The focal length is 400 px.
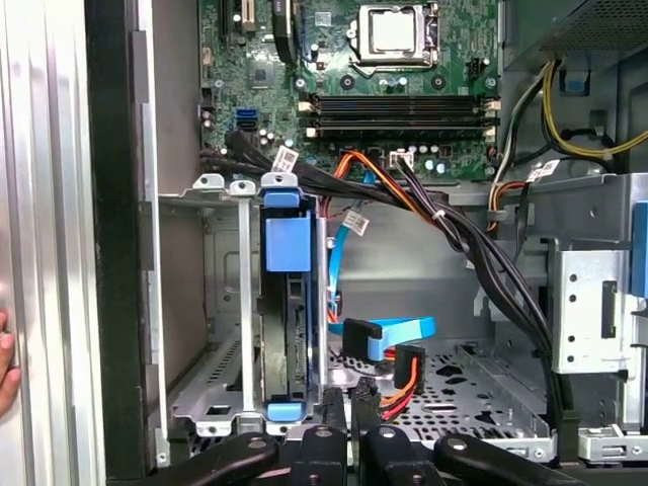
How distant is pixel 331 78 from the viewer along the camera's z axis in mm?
327

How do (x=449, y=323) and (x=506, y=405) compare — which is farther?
(x=449, y=323)

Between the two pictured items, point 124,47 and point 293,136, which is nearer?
point 124,47

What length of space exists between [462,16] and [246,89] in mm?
187

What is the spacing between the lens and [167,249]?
0.260 meters

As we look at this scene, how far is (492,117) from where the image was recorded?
1.029ft

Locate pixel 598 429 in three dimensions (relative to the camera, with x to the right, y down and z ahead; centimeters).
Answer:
(13.7, 9.1, 19.8)

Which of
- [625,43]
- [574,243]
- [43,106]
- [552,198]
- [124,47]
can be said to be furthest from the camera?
[43,106]

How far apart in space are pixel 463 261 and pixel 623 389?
0.560 ft

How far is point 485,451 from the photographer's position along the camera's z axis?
0.106 m

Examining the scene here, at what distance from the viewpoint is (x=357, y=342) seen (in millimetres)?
149

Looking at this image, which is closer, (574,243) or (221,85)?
(574,243)

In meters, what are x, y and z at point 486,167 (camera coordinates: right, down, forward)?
(0.136, -0.067, 0.333)

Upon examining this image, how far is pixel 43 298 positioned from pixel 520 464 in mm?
398

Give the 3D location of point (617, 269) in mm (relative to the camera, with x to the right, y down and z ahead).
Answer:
(142, 11, 192)

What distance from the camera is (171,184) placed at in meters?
0.262

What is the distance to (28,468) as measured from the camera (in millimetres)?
364

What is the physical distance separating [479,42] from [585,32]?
0.258ft

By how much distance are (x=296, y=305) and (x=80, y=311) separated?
0.852 feet

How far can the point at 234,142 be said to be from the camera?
28.3cm

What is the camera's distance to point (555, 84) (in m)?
0.339

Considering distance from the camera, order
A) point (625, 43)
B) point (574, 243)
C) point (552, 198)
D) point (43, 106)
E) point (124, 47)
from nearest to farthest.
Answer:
point (124, 47) → point (574, 243) → point (552, 198) → point (625, 43) → point (43, 106)

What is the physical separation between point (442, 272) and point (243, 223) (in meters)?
0.218
